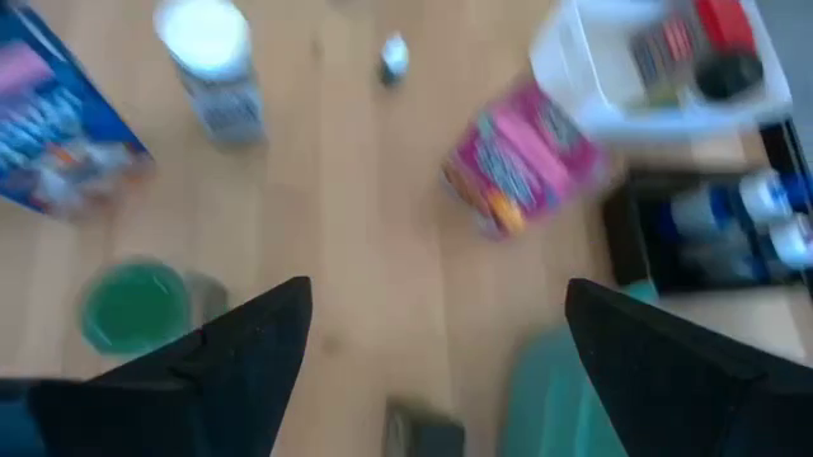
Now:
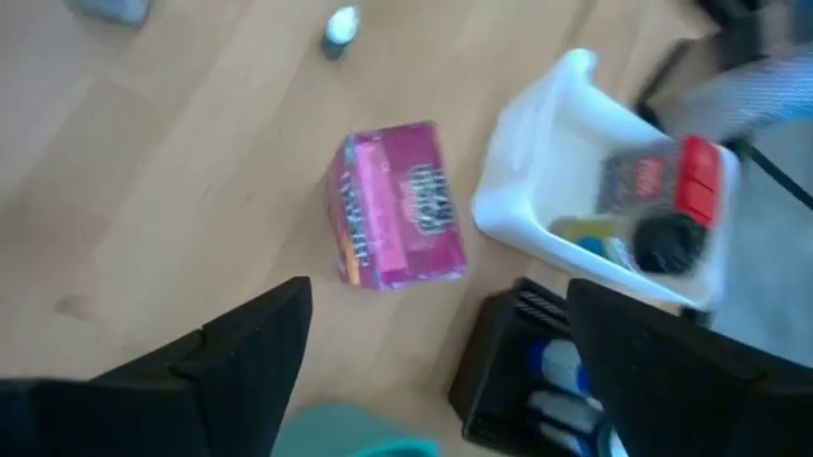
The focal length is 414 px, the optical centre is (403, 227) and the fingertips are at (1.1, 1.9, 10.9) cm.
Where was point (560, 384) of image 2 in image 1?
[700, 227]
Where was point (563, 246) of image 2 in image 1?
[648, 118]
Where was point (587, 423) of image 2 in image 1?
[742, 243]
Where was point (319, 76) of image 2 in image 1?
[392, 103]
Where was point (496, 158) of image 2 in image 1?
[551, 88]
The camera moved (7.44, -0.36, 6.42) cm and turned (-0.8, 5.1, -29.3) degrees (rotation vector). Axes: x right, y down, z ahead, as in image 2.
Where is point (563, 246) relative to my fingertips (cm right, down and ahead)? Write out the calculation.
Match in image 1: (648, 118)
Lens distortion: small
Without the rotation = (648, 118) rotated by (0.8, -5.1, 29.3) degrees = (624, 236)
Parallax in x = 624 - 563 = 61 px
Pixels from centre = 624 - 403 = 221 px
Depth = (focal length · move right - pixels from centre · move ahead) / parallax = (414 · 7.44 - 221 · 6.42) / 61 = (3080.16 - 1418.82) / 61 = 1661.34 / 61 = 27.2 cm
Right of the camera = (x - centre x) · depth / focal length = (563 - 403) · 27.2 / 414 = 10.5 cm
Down from the camera = (y - centre y) · depth / focal length = (246 - 227) · 27.2 / 414 = 1.2 cm
Offset = (right, down, depth) - fingertips = (10.5, 1.2, 27.2) - (1.1, 1.9, 10.9) = (9.4, -0.7, 16.3) cm
Between the fingers? no
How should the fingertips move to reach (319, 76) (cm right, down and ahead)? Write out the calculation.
Match in image 1: (392, 103)
Lens distortion: small
Without the rotation = (392, 103) rotated by (0.8, -5.1, 29.3) degrees = (420, 98)
Parallax in x = 420 - 319 = 101 px
Pixels from centre = 420 - 403 = 17 px
Depth = (focal length · move right - pixels from centre · move ahead) / parallax = (414 · 7.44 - 17 · 6.42) / 101 = (3080.16 - 109.14) / 101 = 2971.02 / 101 = 29.4 cm
Right of the camera = (x - centre x) · depth / focal length = (319 - 403) · 29.4 / 414 = -6.0 cm
Down from the camera = (y - centre y) · depth / focal length = (76 - 227) · 29.4 / 414 = -10.7 cm
Offset = (right, down, depth) - fingertips = (-6.0, -10.7, 29.4) - (1.1, 1.9, 10.9) = (-7.1, -12.6, 18.5) cm
Between the fingers? no
